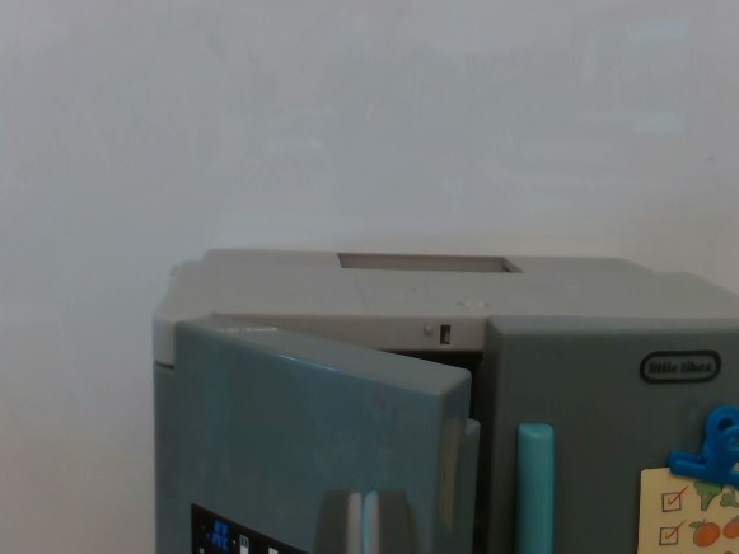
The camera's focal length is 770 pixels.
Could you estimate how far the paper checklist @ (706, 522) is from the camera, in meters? 0.441 meters
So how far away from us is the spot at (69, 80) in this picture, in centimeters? 54.3 centimeters
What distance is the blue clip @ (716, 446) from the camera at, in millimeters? 426 millimeters
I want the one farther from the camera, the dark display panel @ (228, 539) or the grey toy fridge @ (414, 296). the grey toy fridge
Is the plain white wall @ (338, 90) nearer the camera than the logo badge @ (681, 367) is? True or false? false
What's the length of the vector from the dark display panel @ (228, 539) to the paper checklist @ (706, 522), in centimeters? 26.5 centimeters
